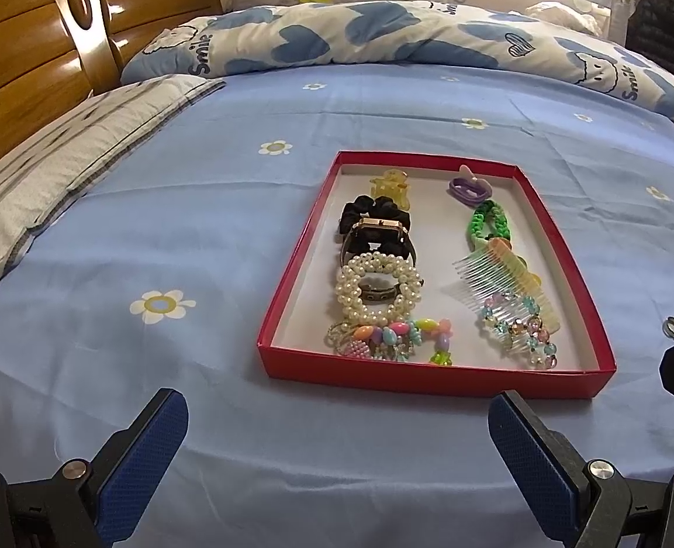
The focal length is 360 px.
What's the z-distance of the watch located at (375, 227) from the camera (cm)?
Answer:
26.4 centimetres
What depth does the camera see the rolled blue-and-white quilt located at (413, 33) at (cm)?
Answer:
78.2 centimetres
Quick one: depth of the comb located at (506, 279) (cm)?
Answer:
24.2 centimetres
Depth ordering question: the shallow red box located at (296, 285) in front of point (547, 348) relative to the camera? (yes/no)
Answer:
No
